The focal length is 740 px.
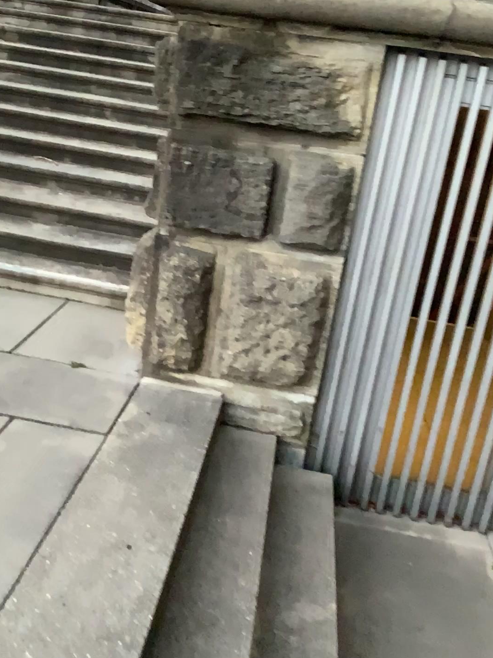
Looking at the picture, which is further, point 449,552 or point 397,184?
point 449,552

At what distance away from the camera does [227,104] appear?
3.02 metres

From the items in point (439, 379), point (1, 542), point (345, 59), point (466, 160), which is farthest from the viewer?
point (439, 379)

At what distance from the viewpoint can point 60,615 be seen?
199 centimetres

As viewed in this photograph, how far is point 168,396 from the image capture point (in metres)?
3.38

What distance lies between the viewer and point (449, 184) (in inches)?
124

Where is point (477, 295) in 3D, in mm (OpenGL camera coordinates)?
(1024, 148, -3295)

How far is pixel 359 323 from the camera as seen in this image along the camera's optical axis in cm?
341

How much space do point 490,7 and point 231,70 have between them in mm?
1042

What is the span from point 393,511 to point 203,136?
2035 millimetres

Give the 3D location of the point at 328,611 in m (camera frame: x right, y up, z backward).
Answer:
(0.29, -1.00, -2.66)

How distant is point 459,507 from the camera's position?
12.0ft

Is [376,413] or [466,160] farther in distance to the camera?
[376,413]

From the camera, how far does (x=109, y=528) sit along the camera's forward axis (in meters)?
2.38

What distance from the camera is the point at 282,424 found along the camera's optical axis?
3.53m

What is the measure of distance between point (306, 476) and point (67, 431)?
1.17m

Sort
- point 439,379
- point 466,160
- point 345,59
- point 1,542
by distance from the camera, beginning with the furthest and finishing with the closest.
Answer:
point 439,379
point 466,160
point 345,59
point 1,542

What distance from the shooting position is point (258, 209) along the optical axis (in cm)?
316

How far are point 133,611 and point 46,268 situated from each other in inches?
114

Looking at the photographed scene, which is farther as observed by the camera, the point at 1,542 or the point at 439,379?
the point at 439,379

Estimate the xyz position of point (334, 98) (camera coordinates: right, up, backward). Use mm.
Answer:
(361, 942, -2988)

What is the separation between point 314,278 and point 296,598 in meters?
1.30

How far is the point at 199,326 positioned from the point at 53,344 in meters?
0.84
